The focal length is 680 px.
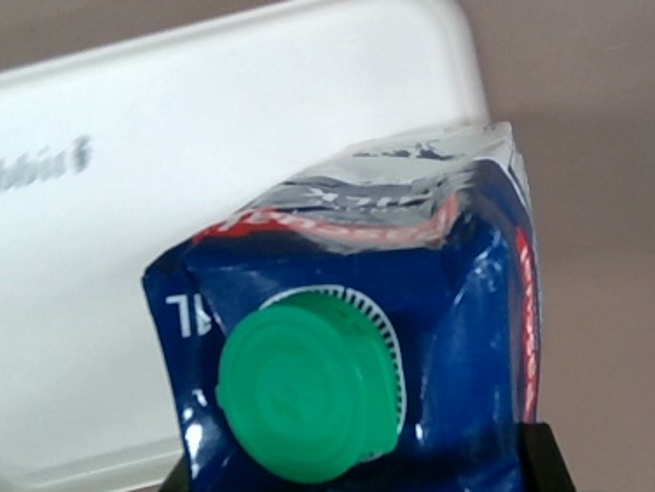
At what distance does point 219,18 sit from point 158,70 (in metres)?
0.04

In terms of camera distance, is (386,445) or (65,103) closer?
(386,445)

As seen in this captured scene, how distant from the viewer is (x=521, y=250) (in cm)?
14.0

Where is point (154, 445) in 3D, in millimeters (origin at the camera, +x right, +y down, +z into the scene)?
(-90, 105, 378)

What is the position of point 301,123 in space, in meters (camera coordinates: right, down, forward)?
(-0.012, -0.060, 0.328)

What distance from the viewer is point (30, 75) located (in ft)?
1.10

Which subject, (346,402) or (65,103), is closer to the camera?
(346,402)

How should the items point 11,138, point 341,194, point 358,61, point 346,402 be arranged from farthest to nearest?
1. point 11,138
2. point 358,61
3. point 341,194
4. point 346,402

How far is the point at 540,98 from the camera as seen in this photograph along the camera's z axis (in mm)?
320

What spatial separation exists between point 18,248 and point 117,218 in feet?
0.17

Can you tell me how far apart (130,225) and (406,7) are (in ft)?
0.56

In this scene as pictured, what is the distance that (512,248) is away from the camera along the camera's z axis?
0.12 m

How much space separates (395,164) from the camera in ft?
0.61

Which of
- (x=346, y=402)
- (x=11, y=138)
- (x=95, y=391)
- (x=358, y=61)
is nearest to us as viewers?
(x=346, y=402)

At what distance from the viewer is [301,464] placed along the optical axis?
4.45 inches

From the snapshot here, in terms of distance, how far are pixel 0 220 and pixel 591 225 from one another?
0.965 ft

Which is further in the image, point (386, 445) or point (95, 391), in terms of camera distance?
point (95, 391)

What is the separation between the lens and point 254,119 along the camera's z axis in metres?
0.33

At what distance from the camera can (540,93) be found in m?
0.32

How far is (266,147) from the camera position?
0.33 m

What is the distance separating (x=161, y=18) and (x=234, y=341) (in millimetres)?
256

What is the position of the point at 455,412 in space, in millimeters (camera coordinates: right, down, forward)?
(21, 28, 112)

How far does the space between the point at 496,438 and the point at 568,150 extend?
0.795ft
